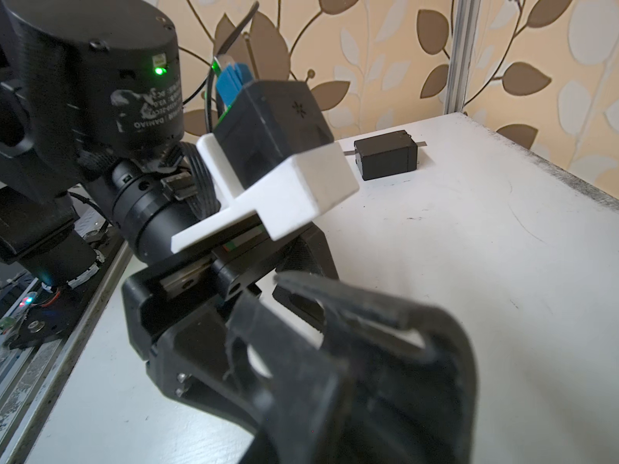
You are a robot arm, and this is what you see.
- lens-to-pixel <603, 381> distance: 190 mm
- range to pixel <35, 157>: 176 mm
- pixel <68, 143> depth: 156 mm
